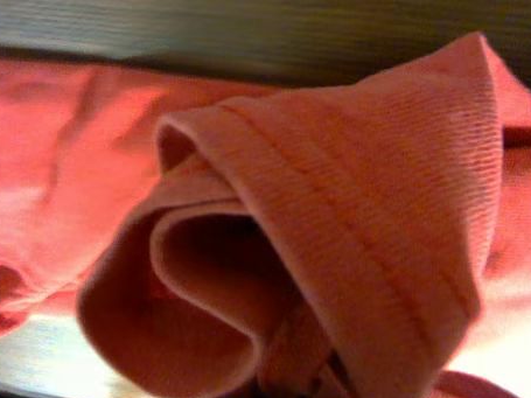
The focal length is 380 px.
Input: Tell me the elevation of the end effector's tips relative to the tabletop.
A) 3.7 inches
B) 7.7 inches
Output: A
